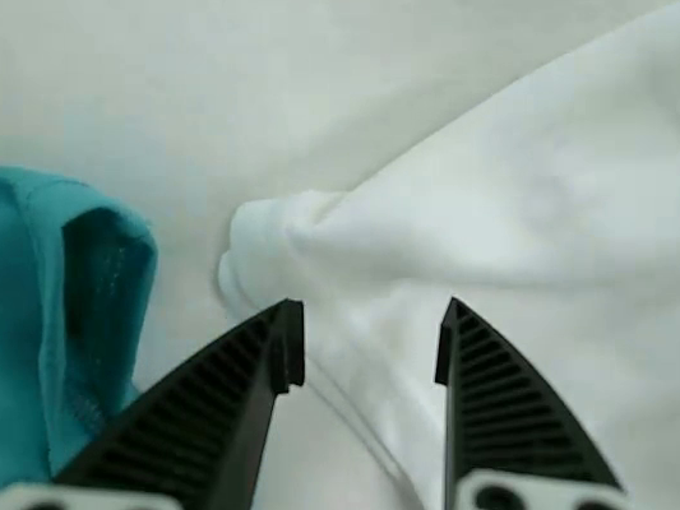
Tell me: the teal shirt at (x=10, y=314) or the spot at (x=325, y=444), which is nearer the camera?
the teal shirt at (x=10, y=314)

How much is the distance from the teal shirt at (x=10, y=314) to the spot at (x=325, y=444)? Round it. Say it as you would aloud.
ten centimetres

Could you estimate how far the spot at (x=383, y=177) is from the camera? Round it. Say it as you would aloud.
fourteen centimetres

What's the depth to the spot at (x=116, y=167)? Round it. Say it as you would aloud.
thirteen centimetres

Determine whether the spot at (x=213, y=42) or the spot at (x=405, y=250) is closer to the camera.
the spot at (x=213, y=42)

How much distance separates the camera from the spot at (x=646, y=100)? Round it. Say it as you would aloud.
thirteen centimetres

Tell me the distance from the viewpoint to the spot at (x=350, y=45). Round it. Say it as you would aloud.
twelve centimetres

